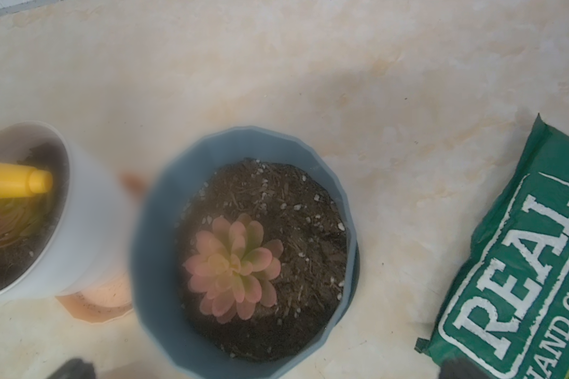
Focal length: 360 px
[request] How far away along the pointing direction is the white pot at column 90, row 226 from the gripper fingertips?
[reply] Projected onto the approach axis, the distance from the fingertips to the white pot at column 90, row 226 comes to 6.0 inches.
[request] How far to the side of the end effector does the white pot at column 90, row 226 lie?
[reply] Relative to the jaws, the side-to-side position of the white pot at column 90, row 226 is 5.2 inches left.
